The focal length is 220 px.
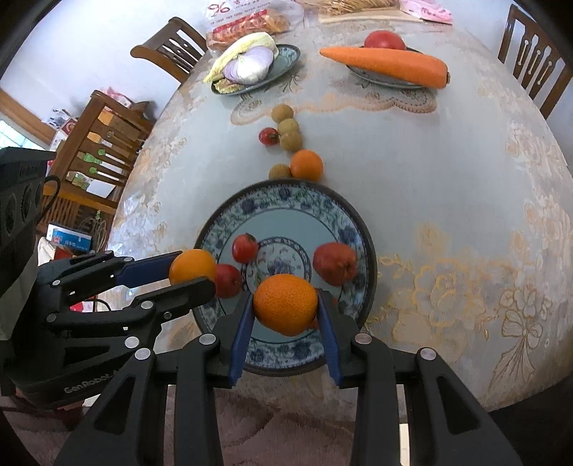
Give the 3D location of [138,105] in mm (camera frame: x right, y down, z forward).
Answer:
(-1132, -1027, 1157)

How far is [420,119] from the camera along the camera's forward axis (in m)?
0.198

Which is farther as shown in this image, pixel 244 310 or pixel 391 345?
pixel 391 345

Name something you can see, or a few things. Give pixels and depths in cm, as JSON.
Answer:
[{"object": "orange", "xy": [192, 265], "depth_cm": 13.7}, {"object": "cherry tomato", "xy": [269, 136], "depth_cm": 23.3}, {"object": "blue-patterned plate", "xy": [287, 194], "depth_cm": 20.8}]

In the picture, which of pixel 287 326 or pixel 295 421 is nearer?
pixel 287 326

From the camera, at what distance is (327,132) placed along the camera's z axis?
23.1cm

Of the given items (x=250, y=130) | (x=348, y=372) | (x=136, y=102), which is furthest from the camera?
(x=136, y=102)

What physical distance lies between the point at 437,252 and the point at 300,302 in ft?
0.450

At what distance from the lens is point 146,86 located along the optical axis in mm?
1086

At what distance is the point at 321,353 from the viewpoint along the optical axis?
15.4cm

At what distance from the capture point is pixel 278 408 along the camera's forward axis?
0.536ft

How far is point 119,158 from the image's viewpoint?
56.7 cm

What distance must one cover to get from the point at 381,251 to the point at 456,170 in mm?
125

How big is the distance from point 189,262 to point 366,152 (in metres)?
0.196

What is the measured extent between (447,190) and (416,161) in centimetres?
4.4

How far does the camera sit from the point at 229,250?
0.218 m

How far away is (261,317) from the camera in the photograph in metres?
0.109

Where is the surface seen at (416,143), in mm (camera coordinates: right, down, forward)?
(140, -105, 192)
